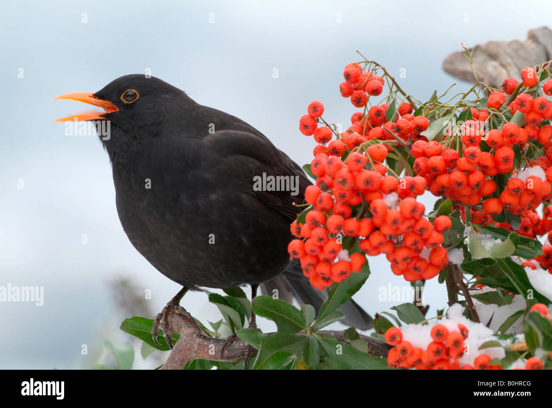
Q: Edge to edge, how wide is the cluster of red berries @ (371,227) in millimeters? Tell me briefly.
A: Edge to edge, the cluster of red berries @ (371,227) spans 72 millimetres.
